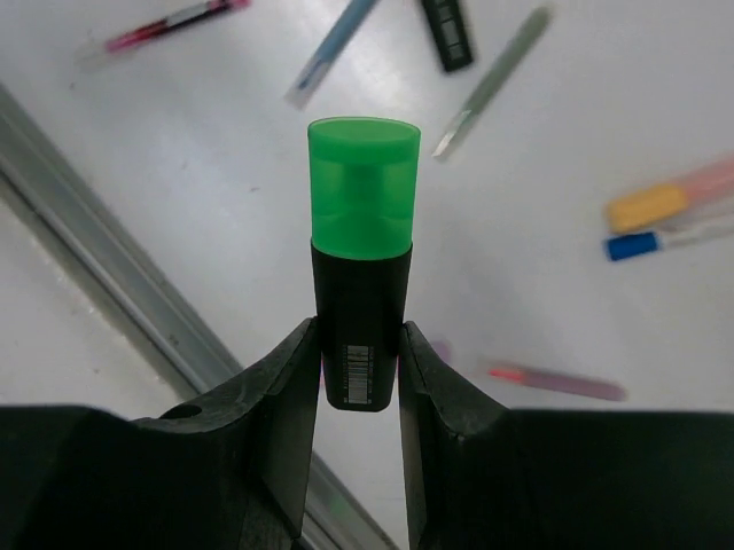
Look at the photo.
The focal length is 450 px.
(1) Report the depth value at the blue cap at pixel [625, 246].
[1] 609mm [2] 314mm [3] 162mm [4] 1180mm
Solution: [2] 314mm
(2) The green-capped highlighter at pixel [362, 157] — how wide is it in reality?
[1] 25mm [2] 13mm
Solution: [1] 25mm
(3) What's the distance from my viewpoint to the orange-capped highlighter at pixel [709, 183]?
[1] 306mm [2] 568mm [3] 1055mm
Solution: [1] 306mm
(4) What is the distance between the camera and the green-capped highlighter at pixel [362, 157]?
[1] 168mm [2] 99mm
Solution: [2] 99mm
